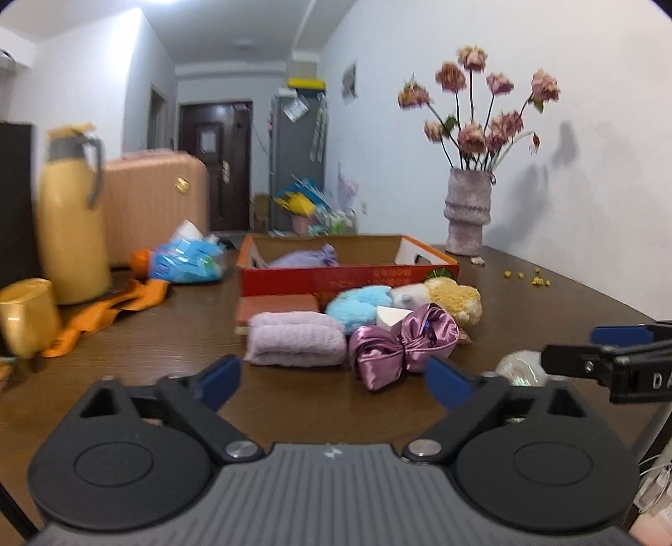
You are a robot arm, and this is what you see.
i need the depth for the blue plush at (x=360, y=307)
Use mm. 357 mm
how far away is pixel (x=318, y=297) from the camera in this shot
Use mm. 425 mm
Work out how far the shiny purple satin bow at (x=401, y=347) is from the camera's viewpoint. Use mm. 295 mm
